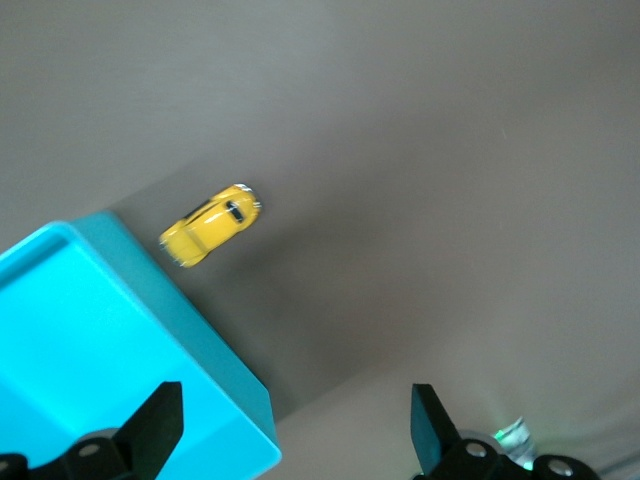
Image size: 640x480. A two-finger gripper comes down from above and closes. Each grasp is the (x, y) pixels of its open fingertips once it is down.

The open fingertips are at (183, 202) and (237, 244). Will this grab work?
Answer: Yes

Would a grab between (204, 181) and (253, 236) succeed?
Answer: Yes

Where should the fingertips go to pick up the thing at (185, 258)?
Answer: [[189, 197], [231, 247]]

